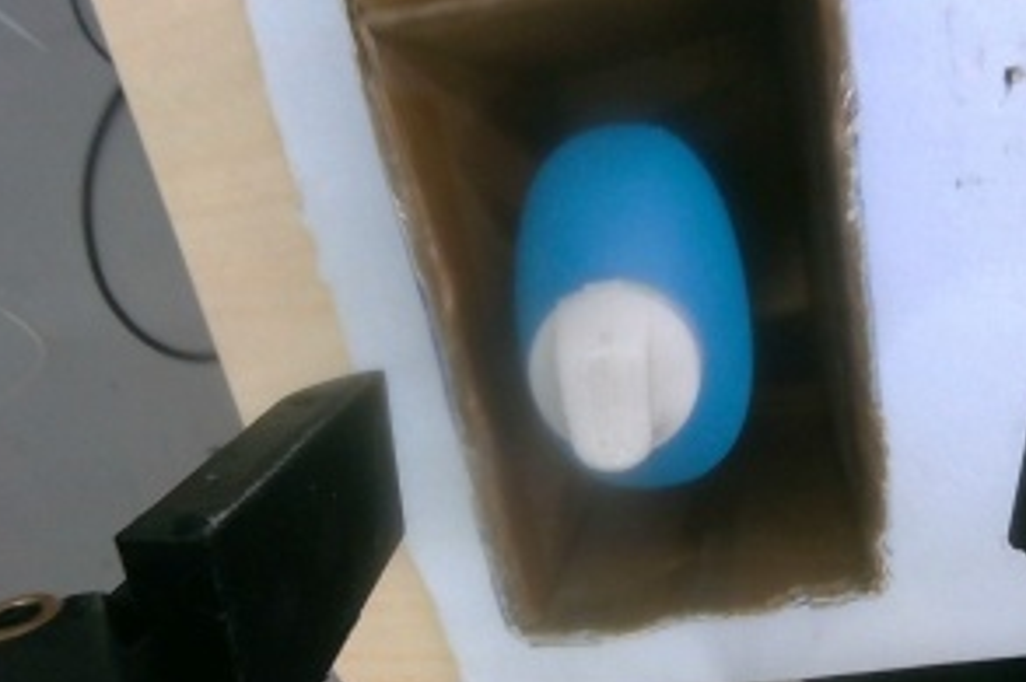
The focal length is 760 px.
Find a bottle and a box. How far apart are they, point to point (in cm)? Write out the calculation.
Bottle: pixel (635, 302), depth ≈ 14.1 cm
Box: pixel (677, 606), depth ≈ 19.4 cm
Difference across the image ≈ 7.3 cm
Depth difference = 19.4 - 14.1 = 5.3 cm
Total distance = √(difference across the image² + depth difference²) = √(7.3² + 5.3²) = 9.0 cm
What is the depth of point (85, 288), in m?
1.148
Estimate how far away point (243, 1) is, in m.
0.331
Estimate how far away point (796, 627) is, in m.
0.369
